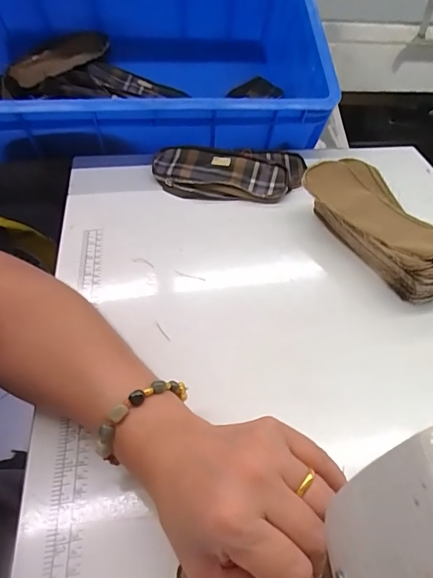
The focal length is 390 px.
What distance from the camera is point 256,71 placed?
2.701 feet

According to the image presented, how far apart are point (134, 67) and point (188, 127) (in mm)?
298

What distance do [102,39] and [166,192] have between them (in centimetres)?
41.9

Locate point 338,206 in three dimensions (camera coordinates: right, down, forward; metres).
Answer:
(0.144, -0.092, 0.451)

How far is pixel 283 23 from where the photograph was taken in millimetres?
735

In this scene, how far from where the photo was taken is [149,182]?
21.67 inches

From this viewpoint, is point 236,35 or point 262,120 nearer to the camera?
point 262,120

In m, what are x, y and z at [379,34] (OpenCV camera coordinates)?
(0.369, -0.553, 0.889)

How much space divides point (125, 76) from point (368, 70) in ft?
1.733

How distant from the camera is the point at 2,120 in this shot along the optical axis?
0.542 m

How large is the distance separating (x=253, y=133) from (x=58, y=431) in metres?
0.483

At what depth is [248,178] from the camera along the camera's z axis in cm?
53.7

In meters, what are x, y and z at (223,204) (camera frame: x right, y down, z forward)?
(0.014, -0.105, 0.529)

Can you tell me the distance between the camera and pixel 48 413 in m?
0.310

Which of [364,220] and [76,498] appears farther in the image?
[364,220]

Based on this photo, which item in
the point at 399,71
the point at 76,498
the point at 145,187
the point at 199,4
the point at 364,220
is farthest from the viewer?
the point at 399,71

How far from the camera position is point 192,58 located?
2.728 feet

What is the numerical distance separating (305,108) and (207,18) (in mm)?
371

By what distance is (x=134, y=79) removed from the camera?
2.456 ft

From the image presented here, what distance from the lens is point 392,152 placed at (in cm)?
61.9

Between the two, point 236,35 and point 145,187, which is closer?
point 145,187

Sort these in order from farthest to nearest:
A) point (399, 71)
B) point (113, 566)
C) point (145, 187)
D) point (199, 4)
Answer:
point (399, 71), point (199, 4), point (145, 187), point (113, 566)

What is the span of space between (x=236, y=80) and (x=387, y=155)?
380 millimetres
